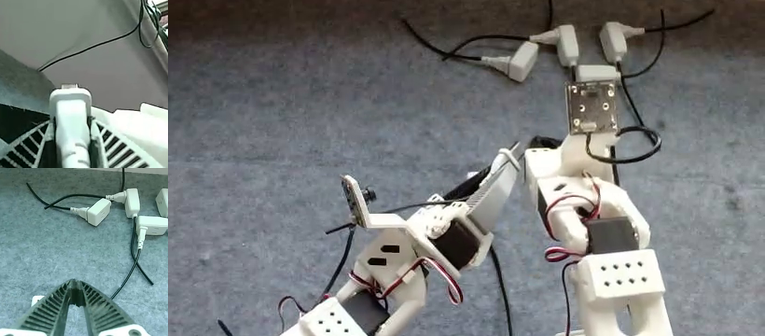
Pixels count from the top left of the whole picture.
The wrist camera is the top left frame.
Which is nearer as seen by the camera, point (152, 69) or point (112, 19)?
point (112, 19)

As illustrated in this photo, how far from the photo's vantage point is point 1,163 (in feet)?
0.344

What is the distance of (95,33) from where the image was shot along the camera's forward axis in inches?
33.51

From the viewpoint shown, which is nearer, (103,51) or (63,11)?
(63,11)

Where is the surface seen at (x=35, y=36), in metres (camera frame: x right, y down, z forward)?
(-0.100, -0.099, 0.728)

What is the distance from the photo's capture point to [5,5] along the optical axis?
61.6 centimetres

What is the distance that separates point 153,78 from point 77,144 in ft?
3.586

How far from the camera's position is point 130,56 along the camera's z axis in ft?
3.198

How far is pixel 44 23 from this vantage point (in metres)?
0.711

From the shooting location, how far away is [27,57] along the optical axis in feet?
2.533

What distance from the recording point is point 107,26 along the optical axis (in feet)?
2.818

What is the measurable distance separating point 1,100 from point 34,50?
299 mm

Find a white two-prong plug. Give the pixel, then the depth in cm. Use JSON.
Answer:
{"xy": [70, 109], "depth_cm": 13.1}

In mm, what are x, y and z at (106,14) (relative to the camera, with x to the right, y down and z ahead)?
(53, -161, 815)

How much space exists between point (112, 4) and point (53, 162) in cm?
71.0

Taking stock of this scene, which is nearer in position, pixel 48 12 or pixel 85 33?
pixel 48 12

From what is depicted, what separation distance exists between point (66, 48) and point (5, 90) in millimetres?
337

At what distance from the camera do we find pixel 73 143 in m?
0.118
